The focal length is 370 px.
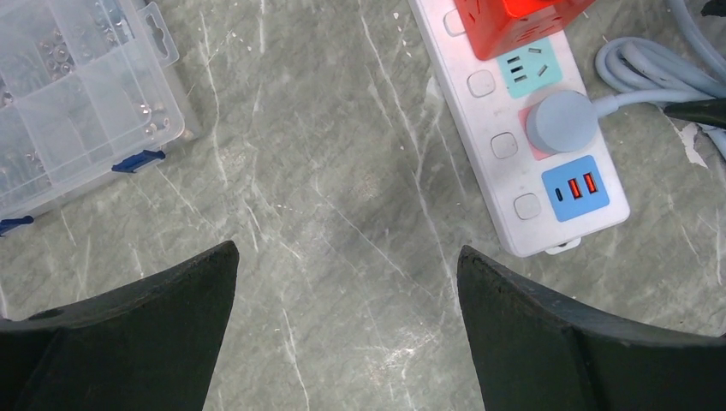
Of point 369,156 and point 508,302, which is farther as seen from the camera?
point 369,156

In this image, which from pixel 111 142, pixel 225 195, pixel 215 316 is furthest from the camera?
pixel 225 195

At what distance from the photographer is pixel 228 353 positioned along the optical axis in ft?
0.960

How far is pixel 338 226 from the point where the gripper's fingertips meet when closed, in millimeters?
130

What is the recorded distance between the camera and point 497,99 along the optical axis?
0.766 feet

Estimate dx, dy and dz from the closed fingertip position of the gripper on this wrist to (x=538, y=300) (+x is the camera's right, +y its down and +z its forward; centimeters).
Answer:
(4.9, 0.5, -6.0)

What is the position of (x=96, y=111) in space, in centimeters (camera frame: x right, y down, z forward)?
(-18.0, -6.5, 24.8)

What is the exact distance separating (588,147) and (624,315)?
0.129m

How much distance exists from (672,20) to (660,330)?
280 millimetres

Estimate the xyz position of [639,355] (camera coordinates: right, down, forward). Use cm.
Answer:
(3.9, 2.1, 5.1)

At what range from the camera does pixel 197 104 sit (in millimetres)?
284

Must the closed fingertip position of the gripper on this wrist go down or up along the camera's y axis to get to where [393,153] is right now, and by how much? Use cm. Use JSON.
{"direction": "up", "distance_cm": 5.7}

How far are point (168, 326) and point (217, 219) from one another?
0.202 metres

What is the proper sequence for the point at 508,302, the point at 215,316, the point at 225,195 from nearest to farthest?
the point at 508,302 < the point at 215,316 < the point at 225,195

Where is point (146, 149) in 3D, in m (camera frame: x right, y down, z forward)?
(-0.146, -0.040, 0.249)

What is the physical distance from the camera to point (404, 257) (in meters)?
0.275

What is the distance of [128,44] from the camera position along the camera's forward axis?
24.7cm

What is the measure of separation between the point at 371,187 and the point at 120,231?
0.206 m

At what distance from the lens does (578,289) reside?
0.265m

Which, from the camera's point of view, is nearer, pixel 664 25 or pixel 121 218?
pixel 664 25

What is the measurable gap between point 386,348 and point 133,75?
0.864 feet

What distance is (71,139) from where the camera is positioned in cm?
25.0

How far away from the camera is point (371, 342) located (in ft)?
0.924

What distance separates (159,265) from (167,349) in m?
0.227

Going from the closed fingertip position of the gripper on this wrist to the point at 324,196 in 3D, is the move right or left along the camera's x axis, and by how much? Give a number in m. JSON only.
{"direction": "left", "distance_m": 0.022}

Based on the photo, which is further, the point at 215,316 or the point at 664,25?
the point at 664,25

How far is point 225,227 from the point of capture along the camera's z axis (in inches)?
11.28
